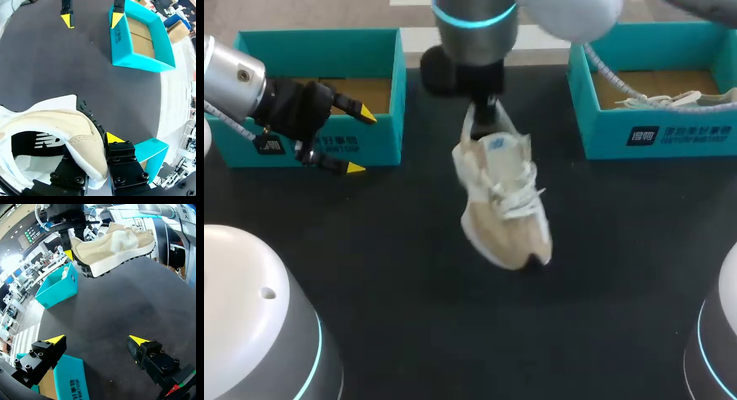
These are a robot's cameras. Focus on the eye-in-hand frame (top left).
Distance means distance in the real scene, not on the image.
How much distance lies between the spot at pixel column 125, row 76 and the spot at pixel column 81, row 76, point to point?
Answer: 19.6 cm
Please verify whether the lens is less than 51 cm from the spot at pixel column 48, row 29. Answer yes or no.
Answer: yes
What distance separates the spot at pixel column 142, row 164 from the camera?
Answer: 47.0 cm
